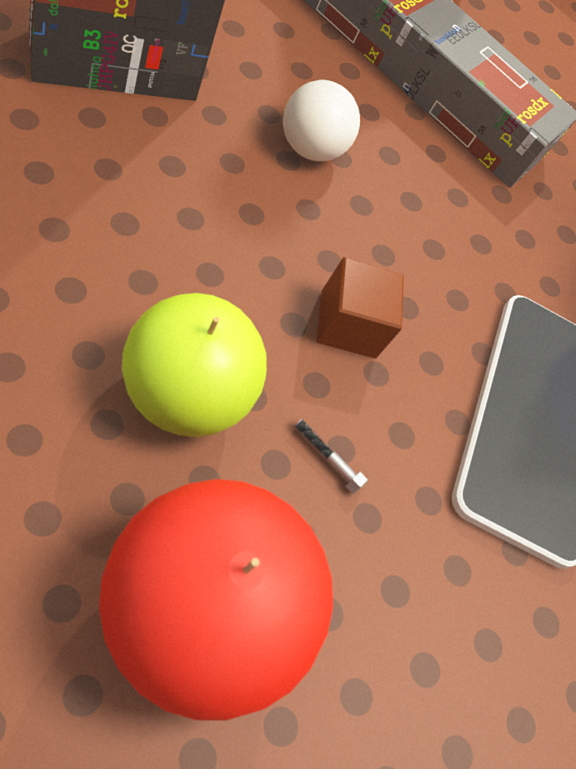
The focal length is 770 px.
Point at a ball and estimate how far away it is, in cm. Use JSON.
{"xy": [321, 120], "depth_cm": 41.0}
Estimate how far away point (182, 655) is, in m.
0.239
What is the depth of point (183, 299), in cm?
31.5
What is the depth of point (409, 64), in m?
0.485
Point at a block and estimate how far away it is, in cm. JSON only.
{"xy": [361, 309], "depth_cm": 36.5}
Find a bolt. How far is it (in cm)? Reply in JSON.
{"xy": [333, 459], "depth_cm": 35.4}
